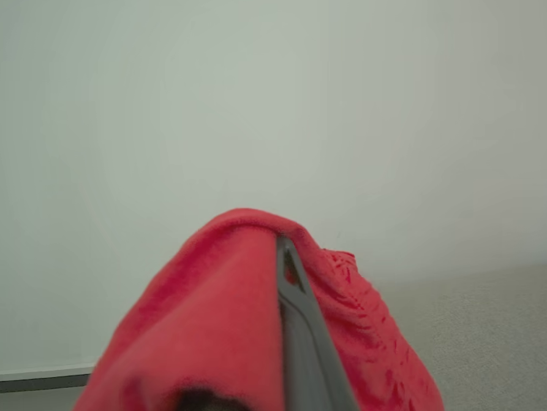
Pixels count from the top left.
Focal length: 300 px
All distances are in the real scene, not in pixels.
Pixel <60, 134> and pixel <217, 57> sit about 37 cm from each other.
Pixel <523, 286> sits 41 cm from the camera.
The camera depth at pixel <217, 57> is 64 cm.
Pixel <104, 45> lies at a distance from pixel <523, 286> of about 85 cm.
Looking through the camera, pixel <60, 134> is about 65 cm away.
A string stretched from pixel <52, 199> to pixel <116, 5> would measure 43 cm.
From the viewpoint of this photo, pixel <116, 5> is 61 cm away.
